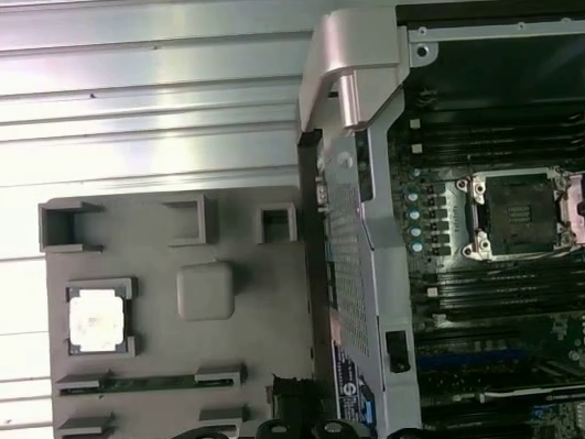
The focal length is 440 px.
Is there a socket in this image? yes
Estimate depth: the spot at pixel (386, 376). approximately 20.7 centimeters
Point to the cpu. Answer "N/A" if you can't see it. (99, 318)
